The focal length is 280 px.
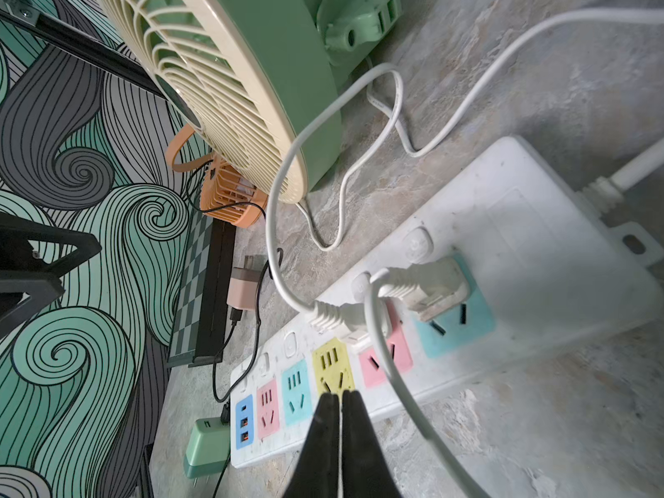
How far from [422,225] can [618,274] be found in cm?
7.6

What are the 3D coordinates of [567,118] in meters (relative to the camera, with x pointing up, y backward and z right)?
(0.058, -0.132, 0.112)

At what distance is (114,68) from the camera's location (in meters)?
0.574

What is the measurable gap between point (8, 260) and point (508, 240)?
1.116 feet

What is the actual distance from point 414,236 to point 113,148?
2.314 feet

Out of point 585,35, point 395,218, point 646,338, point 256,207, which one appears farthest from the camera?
point 256,207

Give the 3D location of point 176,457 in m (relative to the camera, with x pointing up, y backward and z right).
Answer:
(-0.312, -0.455, -0.250)

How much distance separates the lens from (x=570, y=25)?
0.140 metres

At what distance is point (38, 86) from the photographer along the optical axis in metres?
0.525

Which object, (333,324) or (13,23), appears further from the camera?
(13,23)

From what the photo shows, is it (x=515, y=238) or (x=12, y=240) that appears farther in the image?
(x=12, y=240)

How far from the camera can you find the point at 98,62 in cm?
56.0

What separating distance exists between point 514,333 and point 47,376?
746mm

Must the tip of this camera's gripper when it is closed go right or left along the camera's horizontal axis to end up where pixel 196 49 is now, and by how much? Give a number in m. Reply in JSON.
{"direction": "left", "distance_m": 0.077}

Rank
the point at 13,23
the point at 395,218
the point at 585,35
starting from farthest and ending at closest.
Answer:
1. the point at 13,23
2. the point at 395,218
3. the point at 585,35

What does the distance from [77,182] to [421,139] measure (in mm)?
678

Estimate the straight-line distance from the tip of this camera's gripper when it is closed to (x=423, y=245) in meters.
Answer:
0.083

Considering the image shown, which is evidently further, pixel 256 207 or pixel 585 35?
pixel 256 207

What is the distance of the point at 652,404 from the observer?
0.096 meters

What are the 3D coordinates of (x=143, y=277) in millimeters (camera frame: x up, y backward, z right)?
(-58, -623, -418)

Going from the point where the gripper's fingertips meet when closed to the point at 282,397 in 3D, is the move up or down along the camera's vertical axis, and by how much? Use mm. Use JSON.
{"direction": "down", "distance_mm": 59}

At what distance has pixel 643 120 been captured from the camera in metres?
0.111

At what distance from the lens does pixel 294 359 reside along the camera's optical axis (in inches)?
8.56

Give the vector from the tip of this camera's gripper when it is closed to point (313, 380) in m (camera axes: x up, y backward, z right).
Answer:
(-0.036, -0.099, -0.014)

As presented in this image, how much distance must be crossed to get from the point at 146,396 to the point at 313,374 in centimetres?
61.8

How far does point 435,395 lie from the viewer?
0.423ft

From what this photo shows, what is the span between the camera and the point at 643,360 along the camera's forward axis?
0.100m
